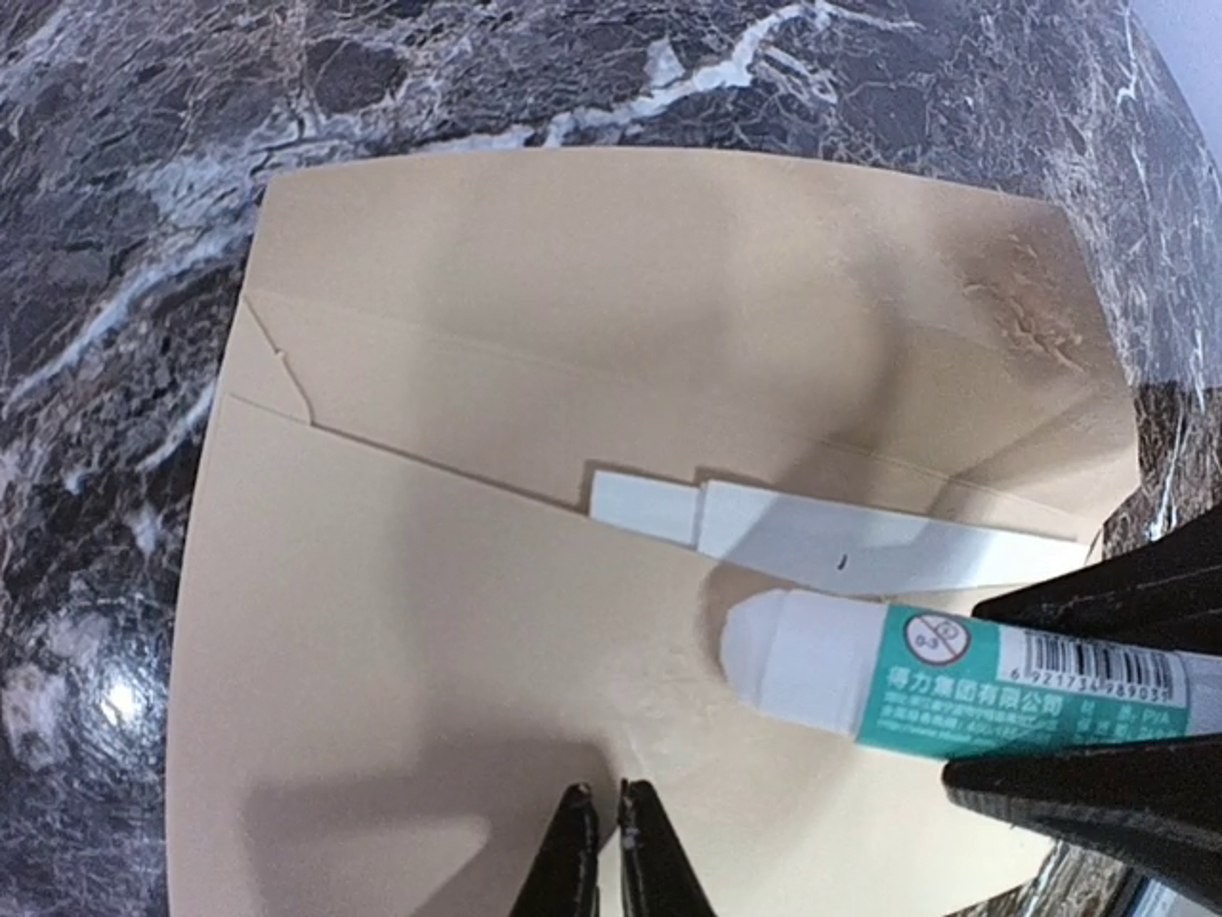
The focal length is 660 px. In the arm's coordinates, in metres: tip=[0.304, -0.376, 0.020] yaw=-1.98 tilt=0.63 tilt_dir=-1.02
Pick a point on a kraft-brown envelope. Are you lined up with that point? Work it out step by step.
Kraft-brown envelope: at (478, 631)
Spot straight below the gripper: (601, 800)
Gap right in the image ~ -0.019 m
Gap up in the image ~ 0.030 m
Image right, in the arm's axes = (cos(yaw), sin(yaw)) = (cos(-1.98), sin(-1.98)) = (-0.398, -0.917)
Image up, in the arm's axes = (-sin(yaw), cos(yaw)) = (0.917, -0.398)
Move = gap right * image right + gap up * image up = -0.019 * (-0.398, -0.917) + 0.030 * (0.917, -0.398) = (0.035, 0.005) m
Target = tip + move = (0.304, -0.376) + (0.035, 0.005) = (0.339, -0.371) m
Distance to move = sqrt(0.035**2 + 0.005**2) = 0.035 m
Lined up (within 0.02 m)? 0.035 >= 0.02, so no
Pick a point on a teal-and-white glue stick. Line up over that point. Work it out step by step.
Teal-and-white glue stick: at (898, 669)
Spot straight below the gripper: (601, 800)
Gap right in the image ~ 0.034 m
Gap up in the image ~ 0.023 m
Image right, in the arm's axes = (cos(yaw), sin(yaw)) = (cos(-1.98), sin(-1.98)) = (-0.398, -0.917)
Image up, in the arm's axes = (-sin(yaw), cos(yaw)) = (0.917, -0.398)
Move = gap right * image right + gap up * image up = 0.034 * (-0.398, -0.917) + 0.023 * (0.917, -0.398) = (0.008, -0.040) m
Target = tip + move = (0.304, -0.376) + (0.008, -0.040) = (0.312, -0.416) m
Distance to move = sqrt(0.008**2 + (-0.040)**2) = 0.041 m
Lined up before moving (within 0.02 m)? 0.041 >= 0.02, so no
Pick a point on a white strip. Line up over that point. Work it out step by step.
White strip: at (841, 545)
Spot straight below the gripper: (601, 800)
Gap right in the image ~ 0.047 m
Gap up in the image ~ 0.040 m
Image right, in the arm's axes = (cos(yaw), sin(yaw)) = (cos(-1.98), sin(-1.98)) = (-0.398, -0.917)
Image up, in the arm's axes = (-sin(yaw), cos(yaw)) = (0.917, -0.398)
Move = gap right * image right + gap up * image up = 0.047 * (-0.398, -0.917) + 0.040 * (0.917, -0.398) = (0.018, -0.059) m
Target = tip + move = (0.304, -0.376) + (0.018, -0.059) = (0.322, -0.435) m
Distance to move = sqrt(0.018**2 + (-0.059)**2) = 0.062 m
Lined up before moving (within 0.02 m)? 0.062 >= 0.02, so no
